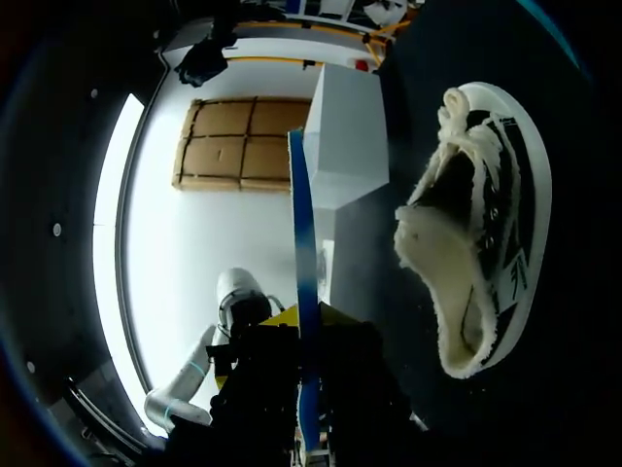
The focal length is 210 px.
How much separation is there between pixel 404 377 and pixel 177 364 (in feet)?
6.943

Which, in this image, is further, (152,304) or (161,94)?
(161,94)

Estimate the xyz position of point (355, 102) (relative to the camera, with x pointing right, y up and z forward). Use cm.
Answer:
(9.3, 26.6, 36.2)

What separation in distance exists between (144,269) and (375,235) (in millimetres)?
1927

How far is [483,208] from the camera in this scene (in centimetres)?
7.7

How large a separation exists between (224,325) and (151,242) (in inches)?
65.54

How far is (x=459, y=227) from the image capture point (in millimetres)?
83

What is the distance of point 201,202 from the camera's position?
1.478 m

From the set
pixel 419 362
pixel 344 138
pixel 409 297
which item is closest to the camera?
pixel 419 362

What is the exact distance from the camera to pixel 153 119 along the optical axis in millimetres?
1456

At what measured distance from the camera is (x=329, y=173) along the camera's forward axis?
1.156 feet

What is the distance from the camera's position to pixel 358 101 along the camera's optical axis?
0.363m

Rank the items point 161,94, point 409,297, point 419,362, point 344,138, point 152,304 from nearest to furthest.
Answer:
point 419,362, point 409,297, point 344,138, point 152,304, point 161,94

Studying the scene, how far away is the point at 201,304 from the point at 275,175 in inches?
46.92

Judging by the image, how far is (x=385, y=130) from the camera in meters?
0.369

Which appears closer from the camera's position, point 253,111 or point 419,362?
point 419,362

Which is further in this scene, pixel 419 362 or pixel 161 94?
pixel 161 94

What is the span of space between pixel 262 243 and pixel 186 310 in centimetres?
92.2

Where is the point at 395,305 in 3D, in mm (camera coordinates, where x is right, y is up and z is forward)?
(141, -125, 308)

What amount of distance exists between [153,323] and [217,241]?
108.9 centimetres

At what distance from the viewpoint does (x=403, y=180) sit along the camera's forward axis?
0.314 metres

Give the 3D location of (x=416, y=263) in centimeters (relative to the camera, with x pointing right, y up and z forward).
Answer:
(8.4, -2.6, 14.6)

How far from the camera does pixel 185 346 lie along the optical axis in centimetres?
139.7
